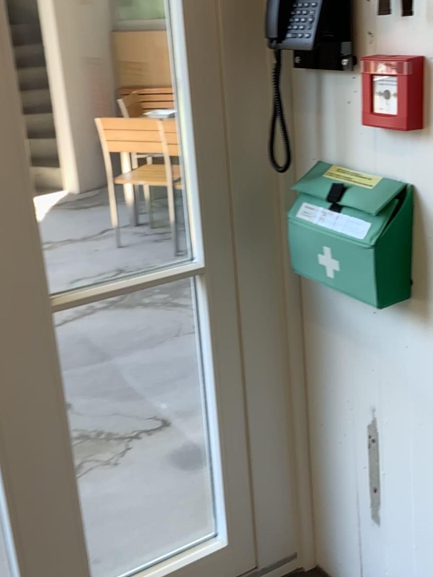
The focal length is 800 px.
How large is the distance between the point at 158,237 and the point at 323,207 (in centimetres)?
117

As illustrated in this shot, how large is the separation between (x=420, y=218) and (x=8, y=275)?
836 mm

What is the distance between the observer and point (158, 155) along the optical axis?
2.19 metres

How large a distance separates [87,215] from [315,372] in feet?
5.30

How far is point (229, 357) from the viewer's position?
2.00 metres

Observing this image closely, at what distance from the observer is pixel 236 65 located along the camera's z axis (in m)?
1.78

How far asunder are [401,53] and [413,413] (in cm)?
77

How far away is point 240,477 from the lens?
6.95 ft

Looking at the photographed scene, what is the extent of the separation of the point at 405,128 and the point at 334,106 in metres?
0.25

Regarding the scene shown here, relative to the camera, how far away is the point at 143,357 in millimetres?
3066

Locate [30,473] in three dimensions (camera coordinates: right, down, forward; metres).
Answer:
(-0.40, 0.40, 1.79)

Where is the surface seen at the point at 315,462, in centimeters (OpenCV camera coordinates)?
(27, 47, 218)

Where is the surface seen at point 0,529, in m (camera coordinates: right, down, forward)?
(-0.66, 0.74, 2.54)

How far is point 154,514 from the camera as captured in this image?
8.28 ft

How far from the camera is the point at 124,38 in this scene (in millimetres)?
2655

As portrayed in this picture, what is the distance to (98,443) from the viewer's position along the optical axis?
294 centimetres

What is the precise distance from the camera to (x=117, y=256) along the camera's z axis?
10.4ft
